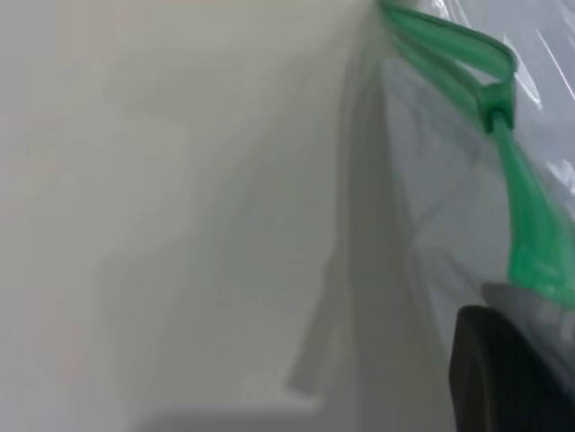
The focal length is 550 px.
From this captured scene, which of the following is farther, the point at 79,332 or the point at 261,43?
the point at 261,43

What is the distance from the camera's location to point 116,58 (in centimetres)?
26.5

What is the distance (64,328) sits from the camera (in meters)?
0.218

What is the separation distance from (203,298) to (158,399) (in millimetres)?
42

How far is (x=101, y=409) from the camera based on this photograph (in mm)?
210

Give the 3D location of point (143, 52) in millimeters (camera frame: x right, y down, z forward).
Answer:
(-73, -82, 269)

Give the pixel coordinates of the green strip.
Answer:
(529, 233)

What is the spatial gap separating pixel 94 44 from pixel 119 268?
11.3 centimetres

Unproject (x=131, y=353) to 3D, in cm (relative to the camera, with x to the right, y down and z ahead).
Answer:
(-6.4, 5.1, 21.8)

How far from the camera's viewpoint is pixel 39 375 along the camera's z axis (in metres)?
0.211

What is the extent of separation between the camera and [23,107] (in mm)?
249

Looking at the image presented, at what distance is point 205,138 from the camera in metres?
0.255

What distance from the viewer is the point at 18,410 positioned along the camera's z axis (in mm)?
205

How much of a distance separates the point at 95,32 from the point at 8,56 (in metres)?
0.041

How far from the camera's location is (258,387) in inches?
8.56

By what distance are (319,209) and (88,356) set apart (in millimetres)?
113

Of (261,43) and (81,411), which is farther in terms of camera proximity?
(261,43)
